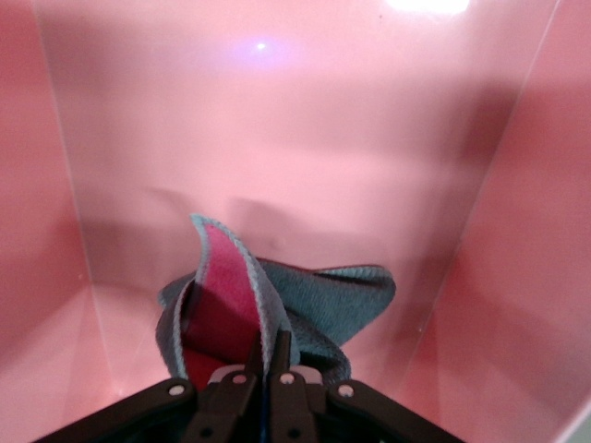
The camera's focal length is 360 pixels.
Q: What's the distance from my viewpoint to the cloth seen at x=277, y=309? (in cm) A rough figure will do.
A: The depth is 17 cm.
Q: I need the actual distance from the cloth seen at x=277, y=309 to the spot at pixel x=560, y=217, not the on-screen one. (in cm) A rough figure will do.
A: Around 13 cm.
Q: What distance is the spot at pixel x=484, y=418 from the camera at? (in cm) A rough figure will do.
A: 19 cm from the camera.
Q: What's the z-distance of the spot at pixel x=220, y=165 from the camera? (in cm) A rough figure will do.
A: Looks like 18 cm.
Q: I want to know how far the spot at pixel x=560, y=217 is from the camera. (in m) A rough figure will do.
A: Maybe 0.15 m.
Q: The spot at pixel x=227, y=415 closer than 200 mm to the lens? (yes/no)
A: yes
